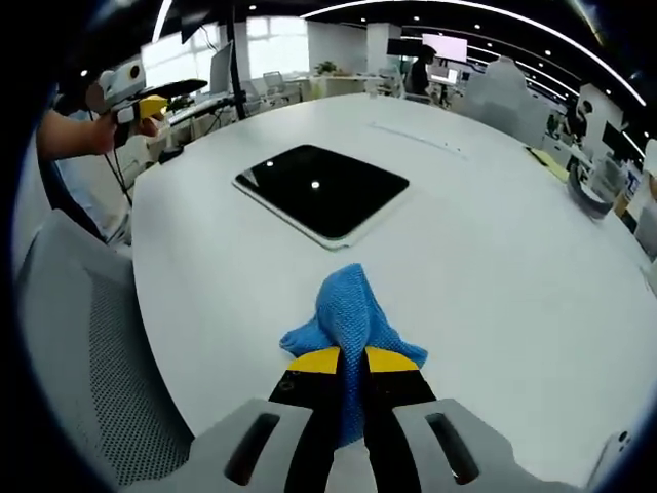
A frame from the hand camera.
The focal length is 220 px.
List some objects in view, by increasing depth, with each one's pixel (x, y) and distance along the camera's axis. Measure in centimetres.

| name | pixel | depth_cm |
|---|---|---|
| black tablet | [330, 194] | 25.8 |
| gray mesh chair | [406, 92] | 174.4 |
| gray mesh chair | [253, 104] | 216.4 |
| green potted plant | [327, 67] | 298.6 |
| gray mesh chair | [277, 89] | 303.0 |
| gray mesh chair | [391, 84] | 334.3 |

